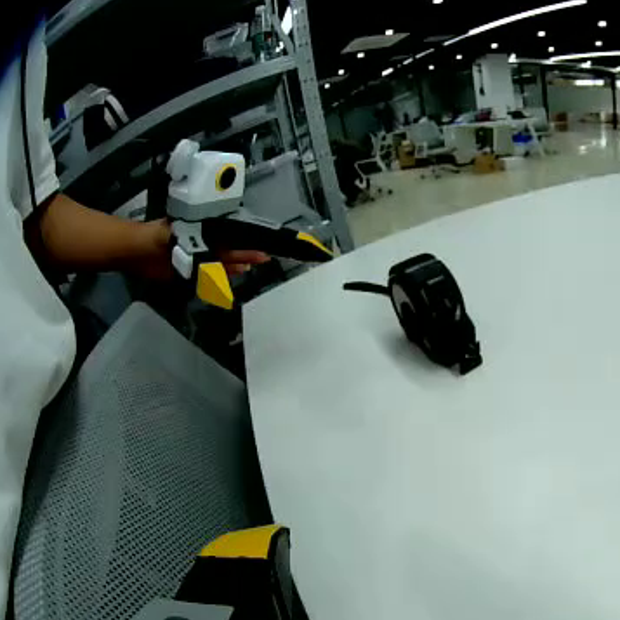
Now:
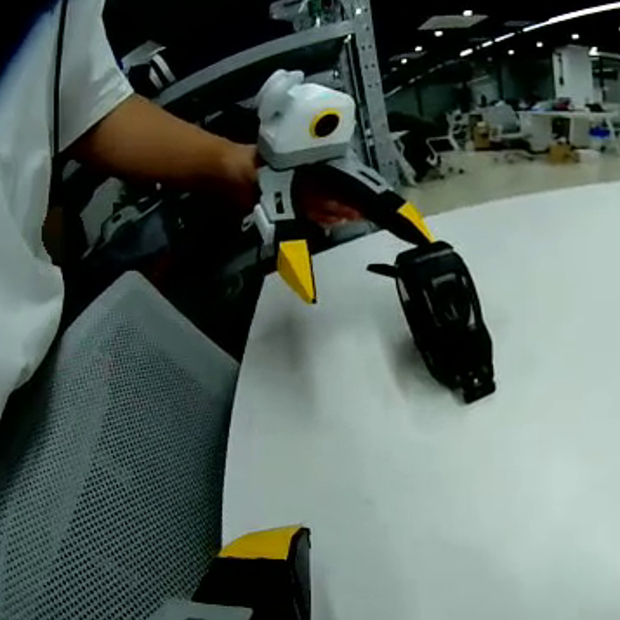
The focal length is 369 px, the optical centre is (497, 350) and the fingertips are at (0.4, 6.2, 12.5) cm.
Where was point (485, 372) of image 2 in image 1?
[472, 349]
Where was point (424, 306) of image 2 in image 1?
[422, 302]
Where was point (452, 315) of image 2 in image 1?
[446, 305]
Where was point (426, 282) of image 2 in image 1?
[422, 283]
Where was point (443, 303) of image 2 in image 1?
[438, 298]
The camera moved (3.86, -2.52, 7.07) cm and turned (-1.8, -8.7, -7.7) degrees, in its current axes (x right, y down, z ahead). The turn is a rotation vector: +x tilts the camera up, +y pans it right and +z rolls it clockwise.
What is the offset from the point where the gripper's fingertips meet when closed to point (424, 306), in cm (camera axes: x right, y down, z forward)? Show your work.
In image 1: (422, 302)
Lens distortion: small
Without the rotation = (422, 302) rotated by (1.8, 8.7, 7.7) degrees = (486, 285)
Shift in x = 486 − 424 = 62 px
Pixels from centre = 486 − 497 = -11 px
Depth = (focal length × move right − pixels from centre × move ahead) / shift = (369 × 3.86 − (-11) × 7.07) / 62 = (1424.34 − (-77.77)) / 62 = 1502.11 / 62 = 24.2 cm
Right of the camera = (x − centre x) × depth / focal length = (424 − 497) × 24.2 / 369 = -4.8 cm
Down from the camera = (y − centre y) × depth / focal length = (306 − 350) × 24.2 / 369 = -2.9 cm
Offset = (right, down, depth) − fingertips = (-4.8, -2.9, 24.2) − (0.4, 6.2, 12.5) = (-5.2, -9.1, 11.7) cm
Would the fingertips close on that exact spot? no
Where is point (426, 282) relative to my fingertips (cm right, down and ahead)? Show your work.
In image 1: (422, 283)
Lens distortion: small
Without the rotation = (422, 283) rotated by (1.8, 8.7, 7.7) degrees = (489, 267)
Shift in x = 489 − 426 = 63 px
Pixels from centre = 489 − 497 = -8 px
Depth = (focal length × move right − pixels from centre × move ahead) / shift = (369 × 3.86 − (-8) × 7.07) / 63 = (1424.34 − (-56.56)) / 63 = 1480.9 / 63 = 23.5 cm
Right of the camera ≈ -4.7 cm
Down from the camera ≈ -4.4 cm
Offset = (right, down, depth) − fingertips = (-4.7, -4.4, 23.5) − (0.4, 6.2, 12.5) = (-5.1, -10.6, 11.0) cm
Would the fingertips close on that exact spot? no
